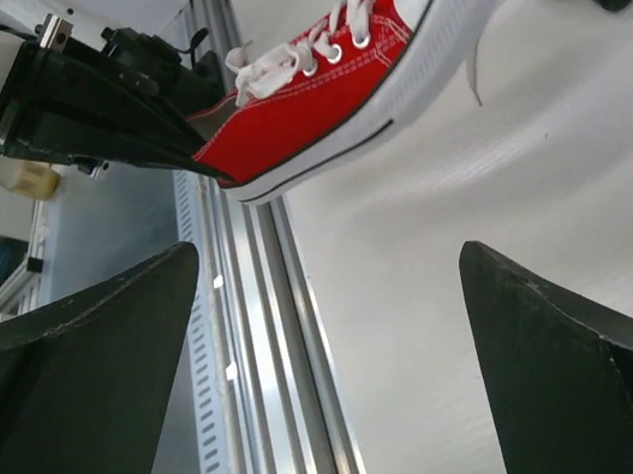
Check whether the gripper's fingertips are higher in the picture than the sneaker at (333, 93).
No.
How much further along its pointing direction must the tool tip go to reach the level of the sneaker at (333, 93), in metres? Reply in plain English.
I'd say 0.102 m.
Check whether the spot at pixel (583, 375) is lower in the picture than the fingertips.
Yes.
